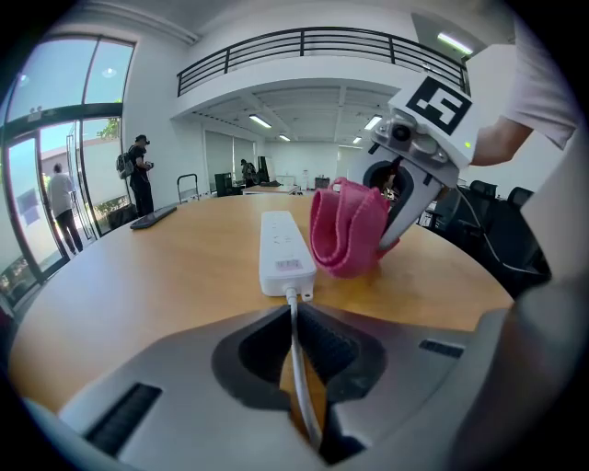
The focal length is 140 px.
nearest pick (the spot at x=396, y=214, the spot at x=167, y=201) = the spot at x=396, y=214
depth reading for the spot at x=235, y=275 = 0.153 m
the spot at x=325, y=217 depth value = 0.099 m
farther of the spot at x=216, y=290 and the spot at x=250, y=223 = the spot at x=250, y=223
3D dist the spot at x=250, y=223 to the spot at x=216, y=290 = 0.188 m
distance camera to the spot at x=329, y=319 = 0.078 m
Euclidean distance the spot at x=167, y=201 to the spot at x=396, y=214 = 3.577 m
